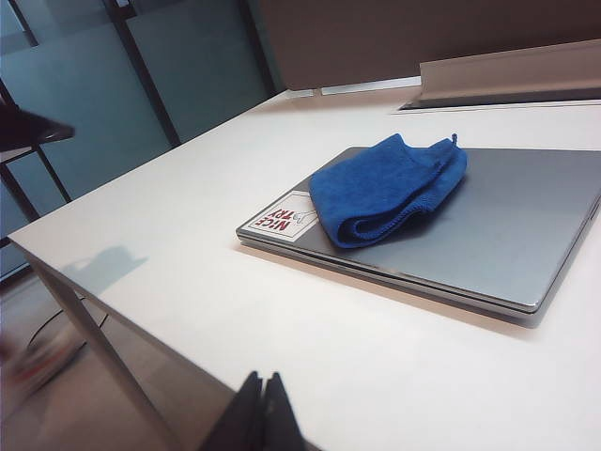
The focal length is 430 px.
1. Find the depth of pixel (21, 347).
It's roughly 178.5 centimetres from the lens.
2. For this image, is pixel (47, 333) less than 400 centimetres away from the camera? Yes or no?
yes
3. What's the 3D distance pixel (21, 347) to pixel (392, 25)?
I'd say 188.8 centimetres.
